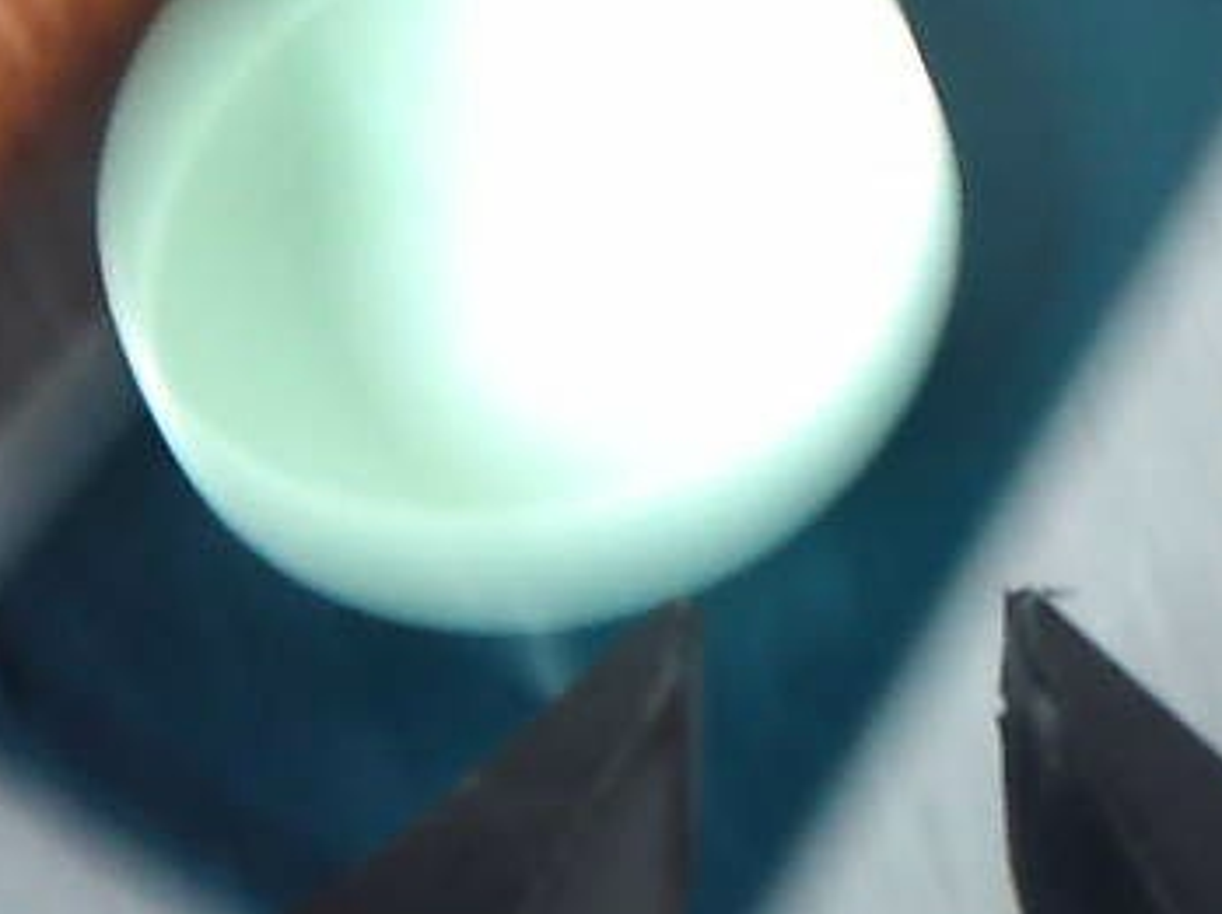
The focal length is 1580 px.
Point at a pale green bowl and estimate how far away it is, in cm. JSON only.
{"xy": [530, 201], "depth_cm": 30.1}
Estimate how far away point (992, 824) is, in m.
0.270
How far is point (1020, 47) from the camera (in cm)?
31.8
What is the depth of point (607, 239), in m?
0.301
